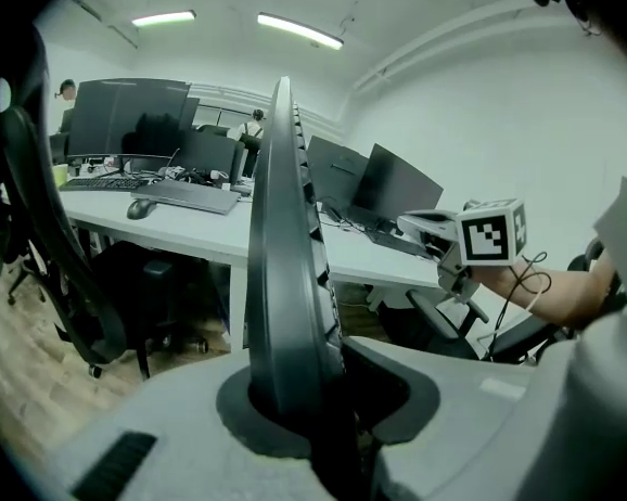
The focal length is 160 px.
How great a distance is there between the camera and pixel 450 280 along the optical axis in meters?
0.20

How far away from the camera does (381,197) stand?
87.1cm

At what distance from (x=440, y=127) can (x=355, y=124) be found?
7.121 ft

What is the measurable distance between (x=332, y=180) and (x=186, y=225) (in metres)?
0.75

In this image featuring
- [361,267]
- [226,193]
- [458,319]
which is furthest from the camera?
[458,319]

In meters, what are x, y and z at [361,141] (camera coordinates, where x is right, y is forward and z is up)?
(0.842, 2.584, 1.985)

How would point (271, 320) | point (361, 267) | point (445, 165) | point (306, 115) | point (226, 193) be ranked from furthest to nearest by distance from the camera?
1. point (306, 115)
2. point (445, 165)
3. point (226, 193)
4. point (361, 267)
5. point (271, 320)

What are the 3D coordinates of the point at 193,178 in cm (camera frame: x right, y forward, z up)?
(-57.1, 65.7, 34.6)

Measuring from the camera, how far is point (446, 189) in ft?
3.87

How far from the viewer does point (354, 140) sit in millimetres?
2827

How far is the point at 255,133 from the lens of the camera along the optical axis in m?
2.25

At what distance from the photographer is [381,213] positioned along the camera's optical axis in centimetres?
91.6

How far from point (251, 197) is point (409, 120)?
90.68 inches

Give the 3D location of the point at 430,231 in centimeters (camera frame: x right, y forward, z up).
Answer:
(16.6, 20.1, 2.9)

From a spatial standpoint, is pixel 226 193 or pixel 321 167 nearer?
pixel 226 193

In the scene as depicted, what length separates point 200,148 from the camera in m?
0.66

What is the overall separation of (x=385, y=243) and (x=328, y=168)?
0.51 metres

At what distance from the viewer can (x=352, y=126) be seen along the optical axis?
2.96m

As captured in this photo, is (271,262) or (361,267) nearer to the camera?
(271,262)

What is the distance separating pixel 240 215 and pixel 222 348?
0.78 meters

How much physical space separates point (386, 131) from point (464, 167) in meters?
1.49

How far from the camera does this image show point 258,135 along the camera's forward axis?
88.46 inches

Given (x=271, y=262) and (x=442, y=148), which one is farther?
(x=442, y=148)
